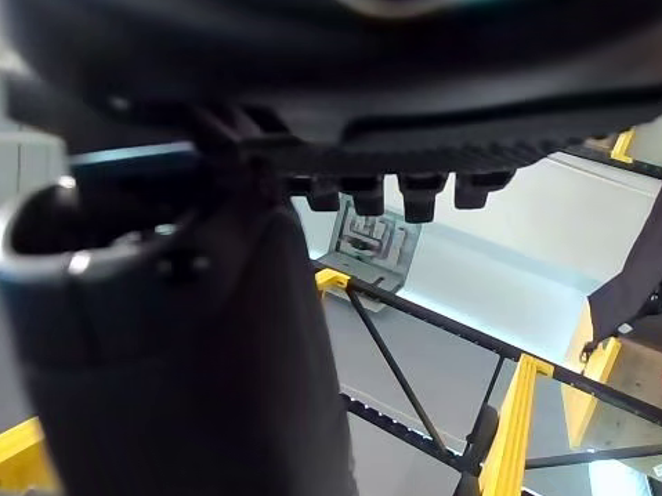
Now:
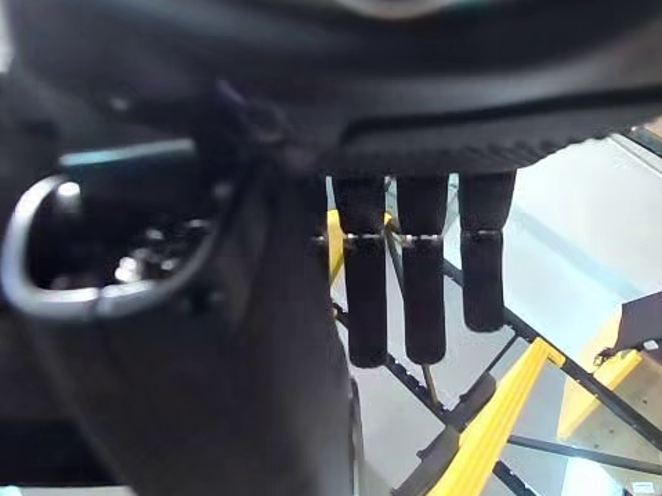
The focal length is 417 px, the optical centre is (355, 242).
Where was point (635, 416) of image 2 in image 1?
[633, 402]
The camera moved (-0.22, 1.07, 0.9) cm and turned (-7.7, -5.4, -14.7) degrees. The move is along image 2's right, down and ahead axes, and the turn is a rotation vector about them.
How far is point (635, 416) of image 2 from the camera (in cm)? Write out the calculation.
In image 1: (633, 402)
Lens distortion: small
Corrected for the turn = (633, 402) rotated by (7.7, 5.4, 14.7) degrees = (631, 419)
Parallax in x = 631 - 635 = -4 px, too small to triangulate
Depth by eye ≈ 113.5 cm
